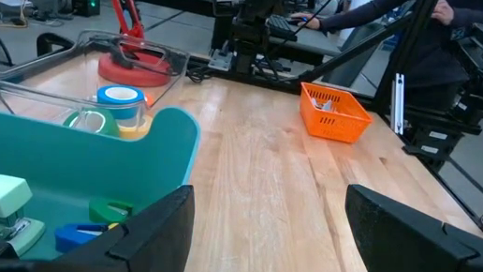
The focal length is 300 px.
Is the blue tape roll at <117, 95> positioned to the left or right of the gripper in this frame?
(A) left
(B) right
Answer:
(A)
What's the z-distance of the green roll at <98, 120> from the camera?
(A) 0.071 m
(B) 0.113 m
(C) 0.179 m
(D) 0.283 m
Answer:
(D)
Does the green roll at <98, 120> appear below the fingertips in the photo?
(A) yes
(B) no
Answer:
(B)
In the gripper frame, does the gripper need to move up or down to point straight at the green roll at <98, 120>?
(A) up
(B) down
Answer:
(B)
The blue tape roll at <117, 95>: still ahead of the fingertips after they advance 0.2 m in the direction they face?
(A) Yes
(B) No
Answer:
(A)
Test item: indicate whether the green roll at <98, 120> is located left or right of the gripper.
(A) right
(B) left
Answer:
(B)
